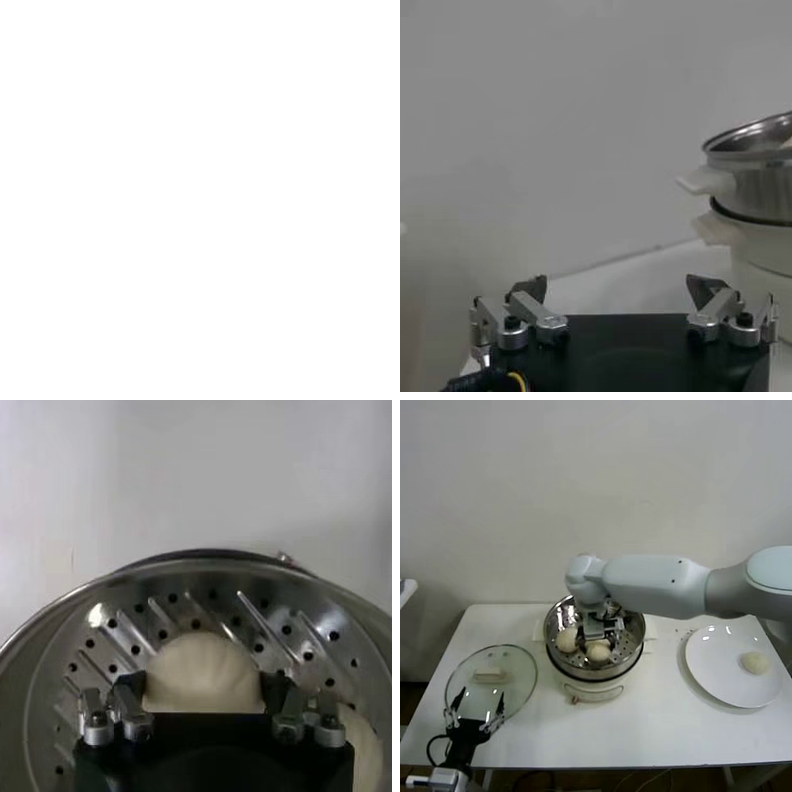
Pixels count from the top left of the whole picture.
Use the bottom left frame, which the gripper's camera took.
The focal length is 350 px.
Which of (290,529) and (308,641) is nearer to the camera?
(308,641)

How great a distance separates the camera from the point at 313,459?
0.364 m

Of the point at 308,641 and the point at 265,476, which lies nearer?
the point at 308,641

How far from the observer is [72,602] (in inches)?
6.99

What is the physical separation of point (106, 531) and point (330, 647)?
10.17 inches

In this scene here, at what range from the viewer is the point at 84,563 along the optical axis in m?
0.389

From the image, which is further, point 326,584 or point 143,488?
point 143,488

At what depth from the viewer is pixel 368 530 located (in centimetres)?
37.4

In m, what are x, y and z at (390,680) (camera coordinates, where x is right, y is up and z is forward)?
(0.135, -0.059, 0.245)

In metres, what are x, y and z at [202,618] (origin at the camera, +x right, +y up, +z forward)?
(0.005, -0.016, 0.247)

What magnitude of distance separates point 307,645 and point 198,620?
0.260ft

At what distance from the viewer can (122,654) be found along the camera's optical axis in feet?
0.836

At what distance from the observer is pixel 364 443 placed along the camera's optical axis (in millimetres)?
360

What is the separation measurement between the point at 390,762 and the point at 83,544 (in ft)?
1.136

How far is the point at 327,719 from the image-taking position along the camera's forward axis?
158 mm

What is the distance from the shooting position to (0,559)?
15.37 inches

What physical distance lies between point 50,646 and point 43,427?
0.254 m
